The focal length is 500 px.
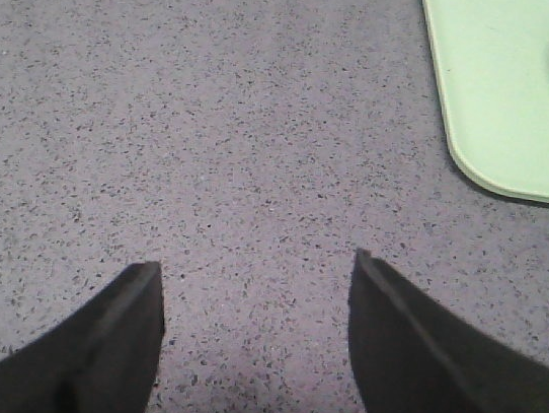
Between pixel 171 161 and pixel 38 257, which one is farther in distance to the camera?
pixel 171 161

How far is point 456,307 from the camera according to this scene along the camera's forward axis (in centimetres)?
26.7

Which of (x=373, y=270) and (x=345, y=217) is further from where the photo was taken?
(x=345, y=217)

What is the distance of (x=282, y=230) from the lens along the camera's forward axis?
27.4 centimetres

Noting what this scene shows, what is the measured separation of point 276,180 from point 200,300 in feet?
0.284

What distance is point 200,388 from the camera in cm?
22.4

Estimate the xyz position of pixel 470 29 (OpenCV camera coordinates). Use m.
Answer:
(0.161, -0.145, 0.410)

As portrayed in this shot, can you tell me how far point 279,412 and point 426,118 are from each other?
0.718 ft

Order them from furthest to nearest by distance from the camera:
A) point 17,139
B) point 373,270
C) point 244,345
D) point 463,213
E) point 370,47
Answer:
point 370,47
point 463,213
point 17,139
point 244,345
point 373,270

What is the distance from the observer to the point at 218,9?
379 mm

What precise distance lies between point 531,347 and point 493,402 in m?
0.224

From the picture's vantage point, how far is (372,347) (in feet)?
0.343

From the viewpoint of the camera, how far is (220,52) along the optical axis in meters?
0.351

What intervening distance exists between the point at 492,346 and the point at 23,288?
218 mm

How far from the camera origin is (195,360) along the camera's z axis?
0.753 feet

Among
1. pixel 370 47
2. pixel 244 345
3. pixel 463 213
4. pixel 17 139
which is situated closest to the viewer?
pixel 244 345

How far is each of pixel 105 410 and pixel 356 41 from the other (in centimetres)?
35.2

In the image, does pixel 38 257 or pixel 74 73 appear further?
pixel 74 73

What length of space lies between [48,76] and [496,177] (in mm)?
293

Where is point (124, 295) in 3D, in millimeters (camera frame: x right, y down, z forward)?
(-29, 17, 97)

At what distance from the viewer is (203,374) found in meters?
0.227

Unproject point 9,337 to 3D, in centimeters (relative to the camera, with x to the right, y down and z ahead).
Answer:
(-11.8, 5.8, 22.3)

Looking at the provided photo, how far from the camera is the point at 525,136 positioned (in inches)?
13.66
